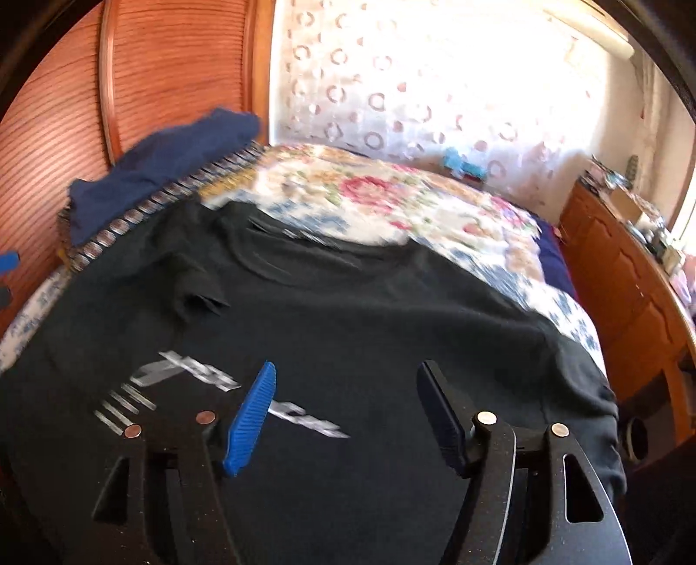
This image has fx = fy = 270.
The 3D distance between point column 527, row 365 and point column 384, row 501 comes to 140 mm.
The distance from the camera to point column 318, row 238 is 271 mm.
In the depth comparison of point column 240, row 509 and point column 142, row 334, the closer one is point column 240, row 509.
Out of the bed at column 435, row 204 and point column 319, row 472, closest to the camera is point column 319, row 472.
